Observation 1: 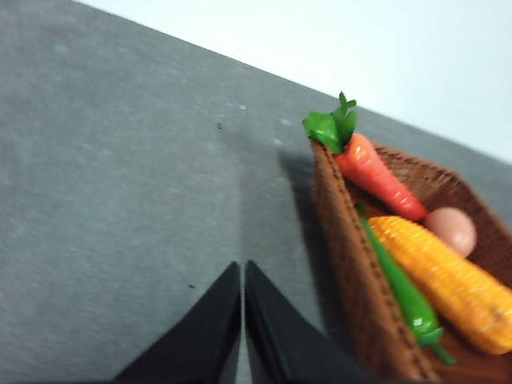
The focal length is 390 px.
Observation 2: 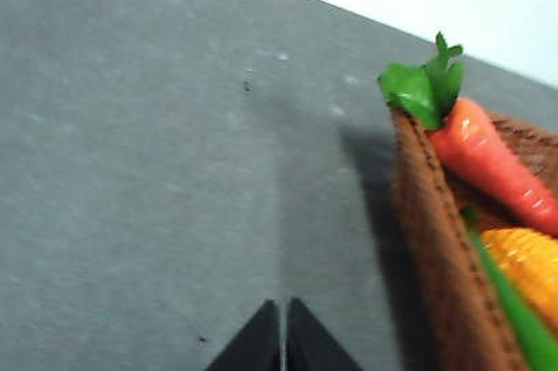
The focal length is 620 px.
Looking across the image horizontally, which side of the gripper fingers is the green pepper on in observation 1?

Right.

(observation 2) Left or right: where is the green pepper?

Right.

